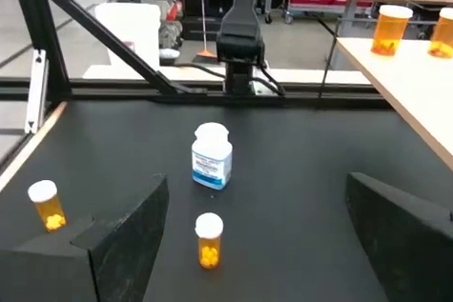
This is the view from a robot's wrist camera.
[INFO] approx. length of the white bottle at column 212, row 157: 0.09 m.
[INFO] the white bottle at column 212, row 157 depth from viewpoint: 0.40 m.
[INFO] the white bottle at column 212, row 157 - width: 0.05 m.
